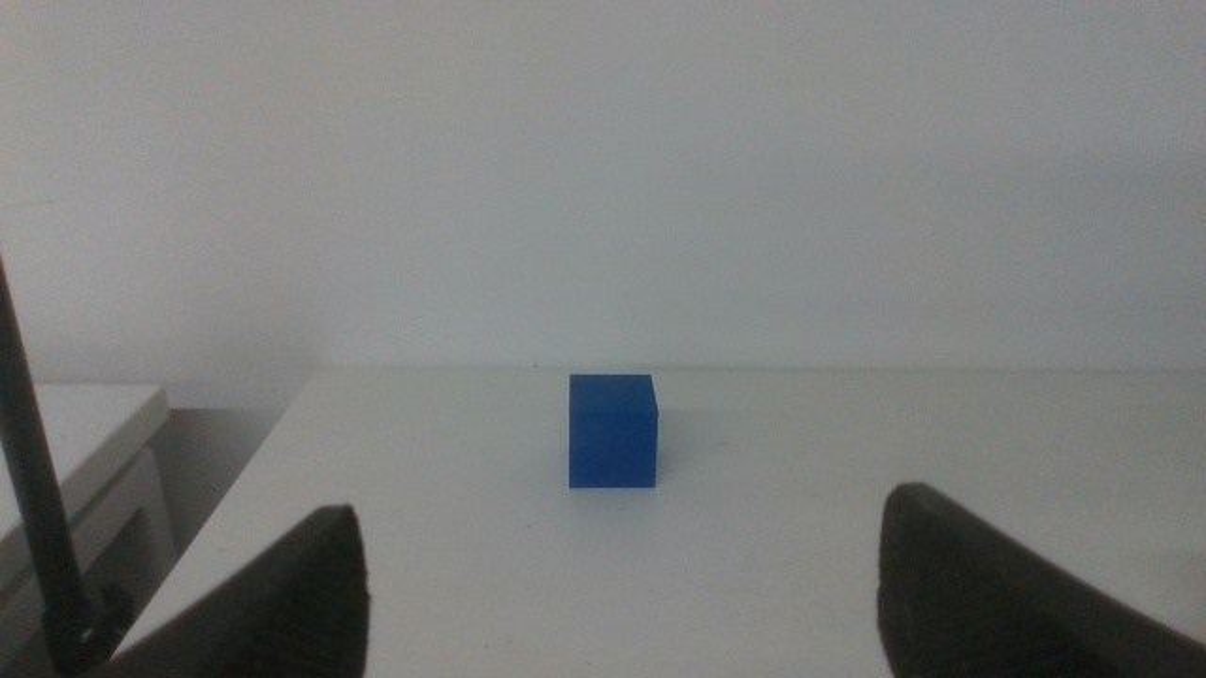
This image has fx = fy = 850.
<question>Before I do anything, I need to know how wide the blue cube seen at (613, 402) is.</question>
<answer>Around 2 in.</answer>
<question>what is distance of the blue cube seen at (613, 402) to the camera</question>
<answer>Around 19 in.</answer>
